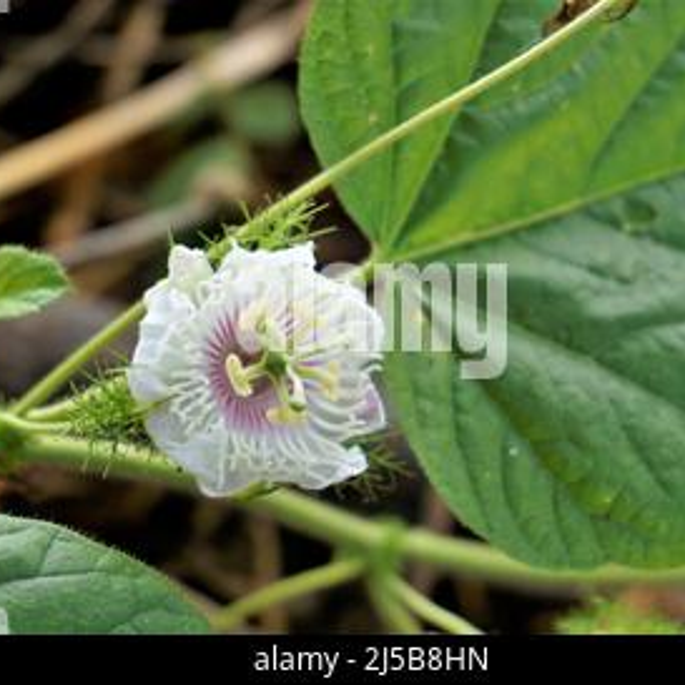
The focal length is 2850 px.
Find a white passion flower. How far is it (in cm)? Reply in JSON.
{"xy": [257, 370], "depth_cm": 44.3}
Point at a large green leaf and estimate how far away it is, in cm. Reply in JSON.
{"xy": [13, 580], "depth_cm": 44.1}
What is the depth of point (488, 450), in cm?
48.8
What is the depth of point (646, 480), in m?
0.492
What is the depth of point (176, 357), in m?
0.438
